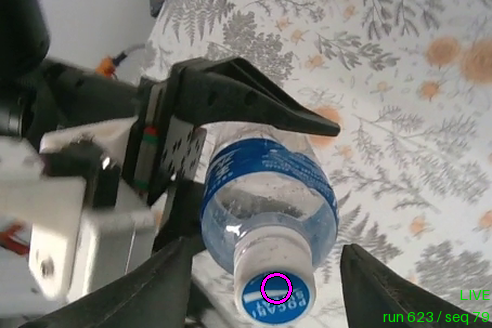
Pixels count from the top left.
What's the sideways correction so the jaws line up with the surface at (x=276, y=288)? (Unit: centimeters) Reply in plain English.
The arm's lateral step to align the jaws with the surface at (x=276, y=288) is 0.4 cm to the right.
